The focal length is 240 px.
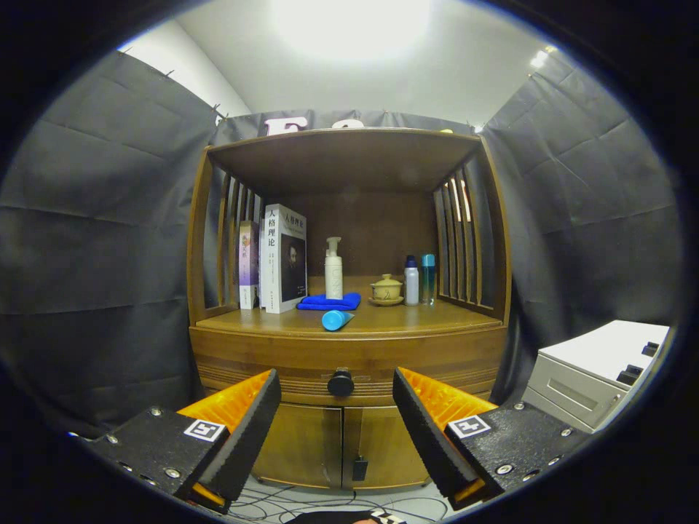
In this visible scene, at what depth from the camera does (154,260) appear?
0.731m

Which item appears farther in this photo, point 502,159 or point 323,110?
point 323,110

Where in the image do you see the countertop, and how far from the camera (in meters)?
[421,318], 0.416 meters

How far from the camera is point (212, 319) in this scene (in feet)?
1.257

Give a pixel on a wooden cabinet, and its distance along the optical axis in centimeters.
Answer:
(348, 349), 31.9 centimeters

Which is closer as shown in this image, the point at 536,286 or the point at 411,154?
the point at 411,154

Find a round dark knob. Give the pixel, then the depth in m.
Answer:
[340,382], 0.274 m

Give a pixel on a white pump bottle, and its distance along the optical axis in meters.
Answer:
(334, 271), 0.588 meters

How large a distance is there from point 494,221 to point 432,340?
24.6cm

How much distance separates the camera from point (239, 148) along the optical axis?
0.378m

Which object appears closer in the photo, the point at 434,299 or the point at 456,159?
the point at 456,159

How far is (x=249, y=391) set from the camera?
0.354 feet

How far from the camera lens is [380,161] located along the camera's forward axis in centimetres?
48.9

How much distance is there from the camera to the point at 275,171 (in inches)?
20.11

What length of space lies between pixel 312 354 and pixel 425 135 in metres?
0.468

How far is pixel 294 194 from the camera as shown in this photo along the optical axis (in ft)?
2.277

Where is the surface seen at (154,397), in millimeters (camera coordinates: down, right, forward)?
(620, -776, 551)

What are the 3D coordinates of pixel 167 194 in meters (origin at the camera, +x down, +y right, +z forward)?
(-0.370, -0.824, 0.815)

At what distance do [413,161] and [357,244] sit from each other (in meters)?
0.321

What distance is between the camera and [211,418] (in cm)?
7.2

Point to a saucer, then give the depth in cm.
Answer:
[387, 302], 55.1 cm

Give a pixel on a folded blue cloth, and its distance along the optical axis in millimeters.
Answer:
(326, 304), 535 millimeters

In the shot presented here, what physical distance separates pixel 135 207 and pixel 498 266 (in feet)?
3.881
